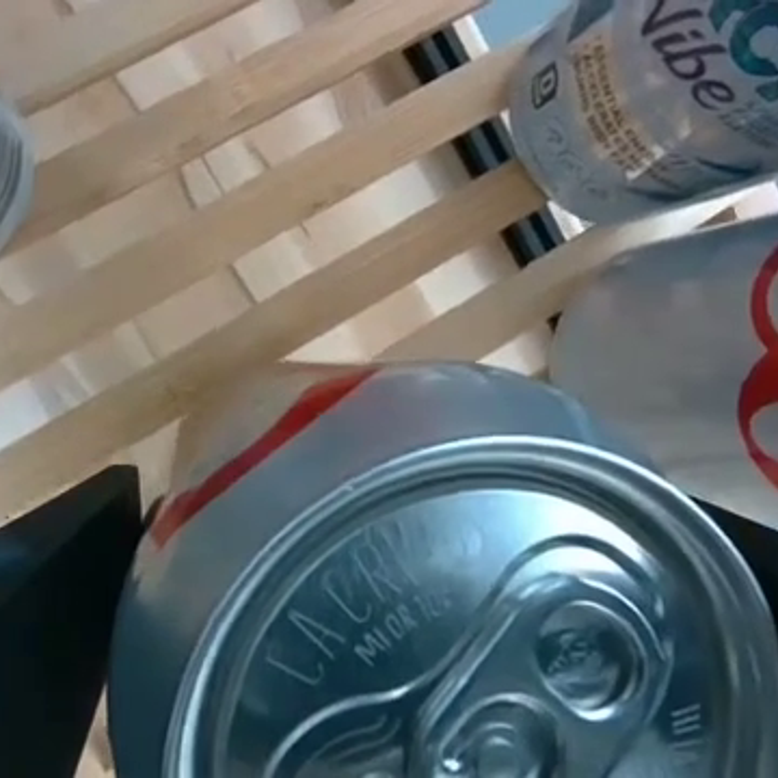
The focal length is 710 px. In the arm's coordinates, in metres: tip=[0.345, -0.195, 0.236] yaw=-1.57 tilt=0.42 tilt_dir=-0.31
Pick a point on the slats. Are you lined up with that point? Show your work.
Slats: at (169, 282)
Spot straight below the gripper: (383, 502)
Error right in the picture ≈ -0.037 m
Error up in the picture ≈ 0.046 m
Picture right, in the arm's axes = (cos(yaw), sin(yaw)) = (cos(-1.57), sin(-1.57)) = (0.001, -1.000)
Picture up, in the arm's axes = (-sin(yaw), cos(yaw)) = (1.000, 0.001)
Move = error right × picture right + error up × picture up = -0.037 × (0.001, -1.000) + 0.046 × (1.000, 0.001) = (0.046, 0.037) m
Goal = tip + move = (0.345, -0.195) + (0.046, 0.037) = (0.391, -0.158) m
Length of the move = √(0.046² + 0.037²) = 0.059 m
Lined up (within 0.02 m)? 0.059 ≥ 0.02, so no
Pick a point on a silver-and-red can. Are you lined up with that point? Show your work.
Silver-and-red can: at (461, 616)
Spot straight below the gripper: (383, 502)
Error right in the picture ≈ -0.003 m
Error up in the picture ≈ -0.004 m
Picture right, in the arm's axes = (cos(yaw), sin(yaw)) = (cos(-1.57), sin(-1.57)) = (0.001, -1.000)
Picture up, in the arm's axes = (-sin(yaw), cos(yaw)) = (1.000, 0.001)
Move = error right × picture right + error up × picture up = -0.003 × (0.001, -1.000) + (-0.004) × (1.000, 0.001) = (-0.004, 0.003) m
Goal = tip + move = (0.345, -0.195) + (-0.004, 0.003) = (0.341, -0.192) m
Length of the move = √((-0.004)² + 0.003²) = 0.005 m
Lined up (within 0.02 m)? 0.005 < 0.02, so yes
